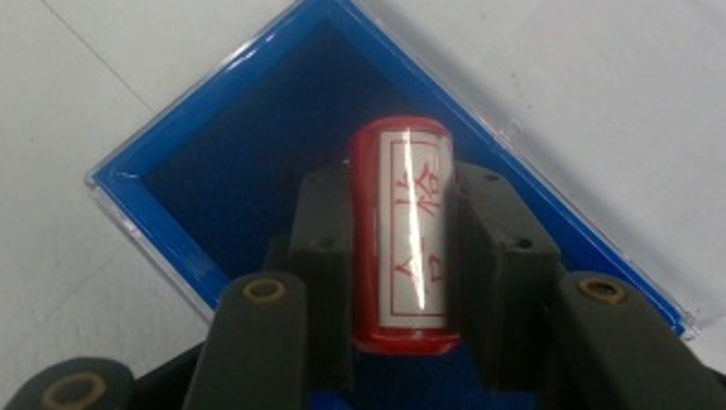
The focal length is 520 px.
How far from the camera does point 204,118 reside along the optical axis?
13.4cm

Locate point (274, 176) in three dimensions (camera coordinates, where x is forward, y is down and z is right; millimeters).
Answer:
(134, -8, -23)

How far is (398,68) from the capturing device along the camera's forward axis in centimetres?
14.1

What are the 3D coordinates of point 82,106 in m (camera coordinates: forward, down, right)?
(0.147, -0.028, -0.081)

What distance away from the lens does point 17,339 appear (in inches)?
5.32

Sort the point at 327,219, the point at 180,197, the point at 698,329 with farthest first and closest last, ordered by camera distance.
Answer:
the point at 698,329 > the point at 180,197 > the point at 327,219

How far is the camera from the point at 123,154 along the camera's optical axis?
12.9cm

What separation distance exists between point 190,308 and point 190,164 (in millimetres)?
39

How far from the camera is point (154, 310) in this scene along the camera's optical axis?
5.50 inches

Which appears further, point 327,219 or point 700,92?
point 700,92

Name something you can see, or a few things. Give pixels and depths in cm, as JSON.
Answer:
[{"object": "red cylinder", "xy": [403, 236], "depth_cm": 9.0}, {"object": "blue box", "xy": [207, 173], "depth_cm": 13.2}]

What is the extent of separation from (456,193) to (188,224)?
0.070 meters

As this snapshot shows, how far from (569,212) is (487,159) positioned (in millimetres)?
25

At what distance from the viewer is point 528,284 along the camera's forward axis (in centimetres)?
7.3

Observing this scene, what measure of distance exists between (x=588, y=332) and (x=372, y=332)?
36 millimetres

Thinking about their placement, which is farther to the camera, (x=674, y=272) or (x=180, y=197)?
(x=674, y=272)

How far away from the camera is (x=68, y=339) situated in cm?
13.6

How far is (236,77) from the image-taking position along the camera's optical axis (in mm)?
136
